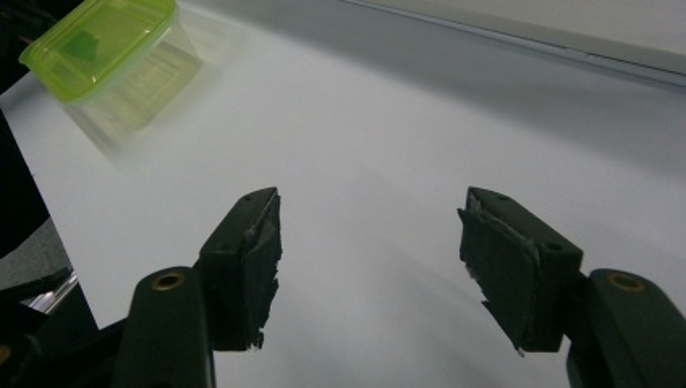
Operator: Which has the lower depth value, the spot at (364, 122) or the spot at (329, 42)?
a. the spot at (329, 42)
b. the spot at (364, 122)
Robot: b
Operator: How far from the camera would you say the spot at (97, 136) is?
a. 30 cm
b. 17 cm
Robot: a
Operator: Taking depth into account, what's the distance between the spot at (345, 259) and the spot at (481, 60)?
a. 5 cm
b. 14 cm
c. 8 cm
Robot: b
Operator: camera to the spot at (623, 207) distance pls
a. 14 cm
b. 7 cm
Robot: a
